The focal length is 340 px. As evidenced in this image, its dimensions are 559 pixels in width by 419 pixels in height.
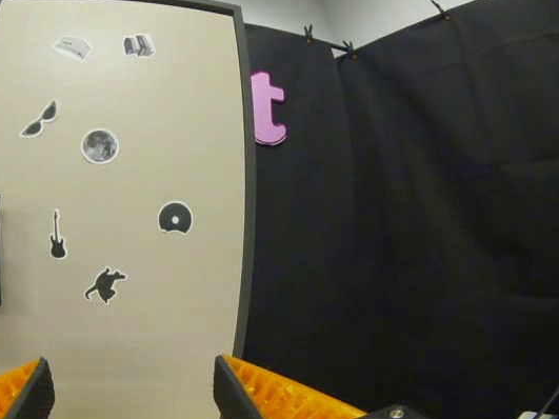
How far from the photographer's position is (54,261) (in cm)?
32.5

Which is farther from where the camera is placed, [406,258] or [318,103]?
[318,103]

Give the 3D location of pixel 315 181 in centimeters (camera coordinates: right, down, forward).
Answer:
(12.8, -10.7, 119.3)

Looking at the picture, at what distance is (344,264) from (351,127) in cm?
54.6

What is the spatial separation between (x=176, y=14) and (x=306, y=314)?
1.08m

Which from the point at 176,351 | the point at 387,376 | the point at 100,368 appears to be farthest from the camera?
the point at 387,376

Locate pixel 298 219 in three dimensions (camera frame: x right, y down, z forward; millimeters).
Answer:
(65, 37, 1160)

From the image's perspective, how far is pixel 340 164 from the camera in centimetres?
120.9

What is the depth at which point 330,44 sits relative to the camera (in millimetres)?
1283

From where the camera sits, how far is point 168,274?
0.40 m

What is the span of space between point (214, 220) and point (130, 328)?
0.19m

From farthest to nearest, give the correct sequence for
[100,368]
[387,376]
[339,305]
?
1. [339,305]
2. [387,376]
3. [100,368]

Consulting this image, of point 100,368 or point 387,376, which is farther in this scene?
point 387,376

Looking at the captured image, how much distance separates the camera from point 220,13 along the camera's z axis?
0.45 metres

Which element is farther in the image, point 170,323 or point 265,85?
point 265,85

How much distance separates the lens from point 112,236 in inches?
14.22

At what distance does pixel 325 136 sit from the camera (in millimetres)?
1217

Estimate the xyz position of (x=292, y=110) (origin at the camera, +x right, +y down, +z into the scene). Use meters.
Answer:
(0.066, -0.385, 1.161)

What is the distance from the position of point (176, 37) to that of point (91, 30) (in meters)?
0.12

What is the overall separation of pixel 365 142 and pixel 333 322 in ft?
2.36

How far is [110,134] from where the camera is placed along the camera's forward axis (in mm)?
359

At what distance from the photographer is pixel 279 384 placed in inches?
4.79

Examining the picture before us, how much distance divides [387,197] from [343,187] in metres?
0.17
